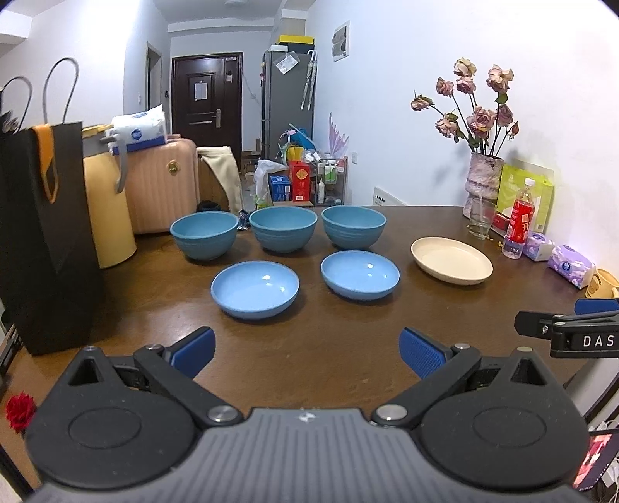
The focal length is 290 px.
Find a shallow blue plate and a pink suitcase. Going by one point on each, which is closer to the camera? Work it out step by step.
Shallow blue plate: at (250, 290), depth ≈ 50.2 cm
Pink suitcase: at (162, 189), depth ≈ 65.0 cm
Compare the depths: 50.2 < 65.0
Answer: shallow blue plate
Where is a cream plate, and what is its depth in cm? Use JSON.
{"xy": [450, 260], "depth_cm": 62.7}
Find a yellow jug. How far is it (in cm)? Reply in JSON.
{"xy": [110, 222], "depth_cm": 52.5}
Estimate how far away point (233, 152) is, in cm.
474.9
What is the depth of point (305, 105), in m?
3.046
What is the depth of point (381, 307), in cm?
48.8
